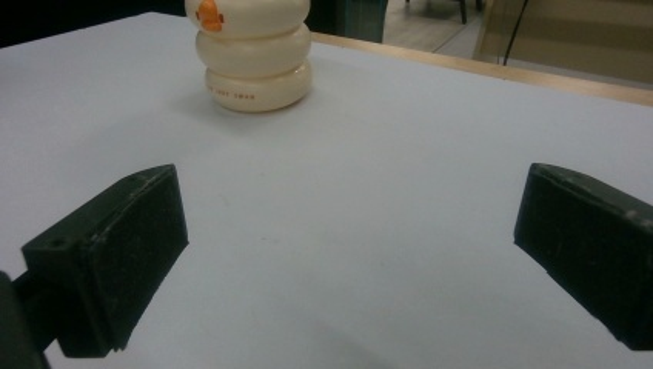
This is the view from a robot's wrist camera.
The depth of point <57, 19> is 64.0 cm.
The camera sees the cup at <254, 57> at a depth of 26.9 cm.
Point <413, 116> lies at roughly 30.0 cm from the camera.
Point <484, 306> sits 15.7 cm from the camera.
